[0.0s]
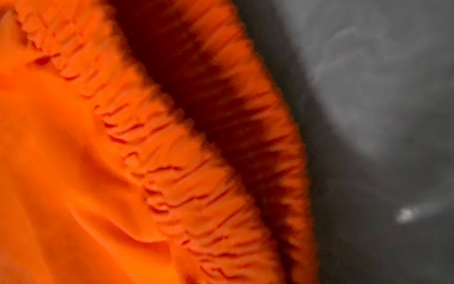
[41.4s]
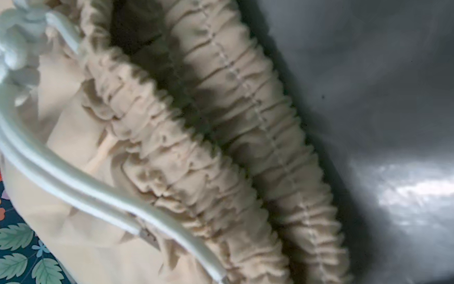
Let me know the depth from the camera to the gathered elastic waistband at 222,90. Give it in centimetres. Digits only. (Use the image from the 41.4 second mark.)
8.9
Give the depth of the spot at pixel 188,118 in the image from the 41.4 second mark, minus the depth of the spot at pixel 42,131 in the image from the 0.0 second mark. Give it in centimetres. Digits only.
-3.3
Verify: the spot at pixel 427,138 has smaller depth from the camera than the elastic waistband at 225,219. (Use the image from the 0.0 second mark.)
yep
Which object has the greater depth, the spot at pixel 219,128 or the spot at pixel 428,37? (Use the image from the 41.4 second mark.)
spot at pixel 219,128
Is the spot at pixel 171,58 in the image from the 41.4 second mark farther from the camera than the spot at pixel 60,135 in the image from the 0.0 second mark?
nope
